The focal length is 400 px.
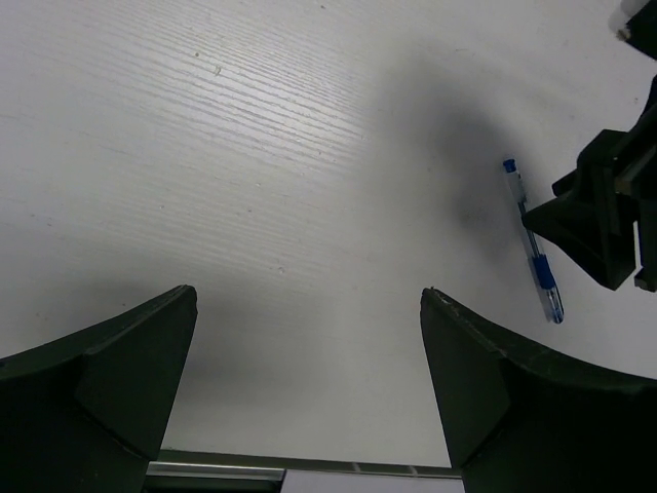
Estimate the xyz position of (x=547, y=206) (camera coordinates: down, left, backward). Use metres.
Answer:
(-0.028, -0.144, -0.254)

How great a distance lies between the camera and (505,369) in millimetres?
80

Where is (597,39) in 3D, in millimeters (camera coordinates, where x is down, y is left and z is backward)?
(-163, -214, -307)

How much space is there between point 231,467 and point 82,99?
0.248 m

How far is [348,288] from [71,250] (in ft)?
0.556

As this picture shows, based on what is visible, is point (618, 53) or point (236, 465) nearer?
point (236, 465)

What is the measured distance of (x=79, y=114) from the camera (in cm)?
21.1

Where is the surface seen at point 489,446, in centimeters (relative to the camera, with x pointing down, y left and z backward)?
(4.3, -3.7, -8.8)

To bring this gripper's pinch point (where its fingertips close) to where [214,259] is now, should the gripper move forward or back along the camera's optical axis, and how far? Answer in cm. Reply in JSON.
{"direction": "forward", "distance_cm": 9.7}

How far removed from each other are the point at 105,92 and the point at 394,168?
178 millimetres

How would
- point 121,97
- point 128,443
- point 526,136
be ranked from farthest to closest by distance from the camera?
point 526,136 > point 121,97 > point 128,443

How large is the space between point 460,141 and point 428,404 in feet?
0.667

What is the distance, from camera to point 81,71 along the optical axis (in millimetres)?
208

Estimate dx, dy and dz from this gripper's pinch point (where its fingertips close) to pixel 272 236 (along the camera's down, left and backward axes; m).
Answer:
(-0.025, 0.025, -0.106)

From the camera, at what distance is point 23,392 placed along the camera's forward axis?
2.55 inches

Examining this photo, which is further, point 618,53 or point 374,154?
point 618,53

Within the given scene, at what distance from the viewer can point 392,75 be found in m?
0.261

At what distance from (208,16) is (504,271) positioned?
273mm

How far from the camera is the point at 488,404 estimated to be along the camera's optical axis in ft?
0.288

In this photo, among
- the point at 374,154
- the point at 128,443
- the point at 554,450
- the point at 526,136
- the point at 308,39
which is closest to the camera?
the point at 554,450

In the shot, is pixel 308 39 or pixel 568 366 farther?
pixel 308 39

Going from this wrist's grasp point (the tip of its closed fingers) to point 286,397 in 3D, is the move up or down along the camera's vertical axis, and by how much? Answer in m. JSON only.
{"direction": "down", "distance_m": 0.086}

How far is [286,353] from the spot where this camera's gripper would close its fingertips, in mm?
136

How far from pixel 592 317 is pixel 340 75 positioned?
309 mm

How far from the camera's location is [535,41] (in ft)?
0.953

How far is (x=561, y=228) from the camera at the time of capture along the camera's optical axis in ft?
0.843

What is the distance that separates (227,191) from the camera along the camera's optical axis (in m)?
0.242
